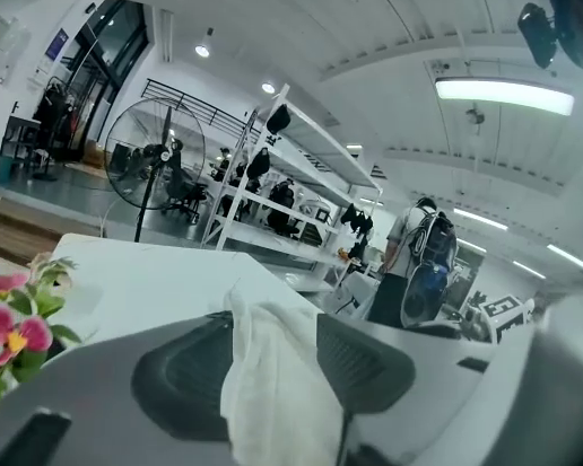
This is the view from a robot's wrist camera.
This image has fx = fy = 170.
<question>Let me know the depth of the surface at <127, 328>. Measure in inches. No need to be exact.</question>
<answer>Close to 7 in.</answer>
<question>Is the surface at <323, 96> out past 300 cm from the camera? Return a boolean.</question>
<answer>False</answer>
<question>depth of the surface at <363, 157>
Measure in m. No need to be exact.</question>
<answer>Depth: 2.82 m.</answer>
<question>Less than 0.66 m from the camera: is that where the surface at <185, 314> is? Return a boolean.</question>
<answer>True</answer>
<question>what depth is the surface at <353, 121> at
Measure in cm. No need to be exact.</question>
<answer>It's about 241 cm away.</answer>
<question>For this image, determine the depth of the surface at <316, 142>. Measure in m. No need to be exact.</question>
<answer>Looks like 1.78 m.</answer>
